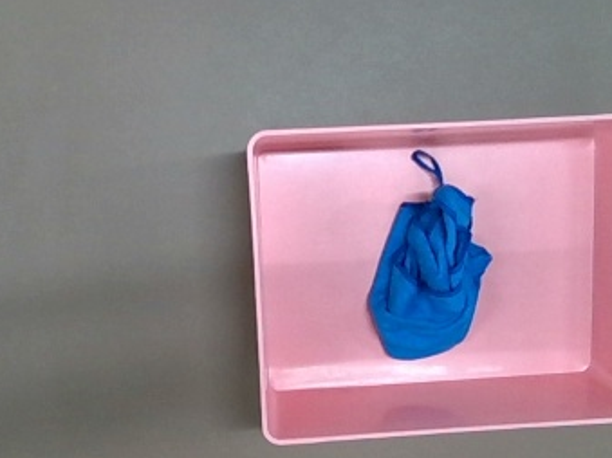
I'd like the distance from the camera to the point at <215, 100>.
The distance from the camera to the point at <215, 100> is 59.6cm.

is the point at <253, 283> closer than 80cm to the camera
Yes

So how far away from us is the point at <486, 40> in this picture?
The point at <486, 40> has a depth from the camera of 61.3cm.

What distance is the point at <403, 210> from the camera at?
The estimated depth of the point at <403, 210> from the camera is 61.5cm.

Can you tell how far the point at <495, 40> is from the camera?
Measured from the camera, the point at <495, 40> is 61.4cm away.

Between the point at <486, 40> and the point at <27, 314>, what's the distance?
The direct distance between the point at <486, 40> and the point at <27, 314> works out to 46.1cm.

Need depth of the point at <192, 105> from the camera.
The camera's distance to the point at <192, 105> comes out to 59.4cm.

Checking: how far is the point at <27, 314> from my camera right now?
The z-distance from the camera to the point at <27, 314> is 59.7cm.

